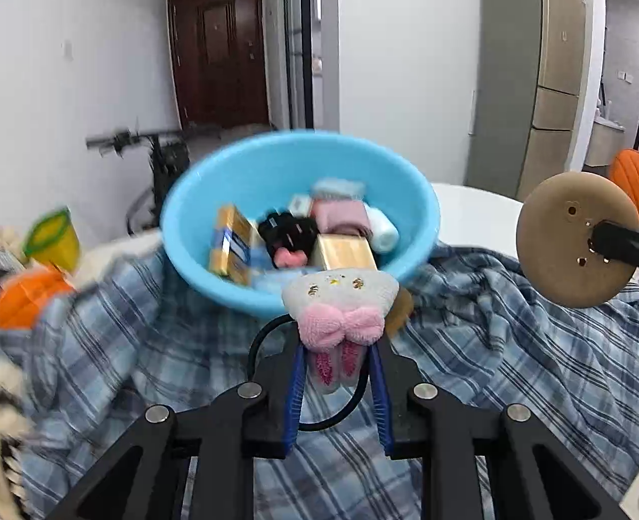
- What is the true 3D distance from the light blue basin seen at 242,178 to the pink bow seen at 335,314?
(A) 71.3 centimetres
(B) 35.4 centimetres
- B
- what is distance of the disc seen at 576,239 to the camera
(A) 12.7 centimetres
(B) 8.0 centimetres
- A
- Is the pink bow seen at 335,314 or the light blue basin seen at 242,178 the nearer one?
(A) the pink bow
(B) the light blue basin
- A
- Ranking the spot at pixel 297,223 and the spot at pixel 124,160 by distance from the camera, which comes out farther?
(A) the spot at pixel 124,160
(B) the spot at pixel 297,223
- A
- Let me know the depth of the amber soap bar seen at 401,310.
(A) 32.7 centimetres
(B) 16.8 centimetres
(C) 63.5 centimetres
- A
- The spot at pixel 211,166 is how far from the camera?
(A) 37.9 centimetres
(B) 201.2 centimetres
(C) 115.3 centimetres
(D) 66.1 centimetres
- A
- How far does the spot at pixel 181,188 lie from the point of view of this shot?
(A) 15.8 centimetres
(B) 3.4 centimetres
(C) 34.0 centimetres
(D) 7.3 centimetres
- C
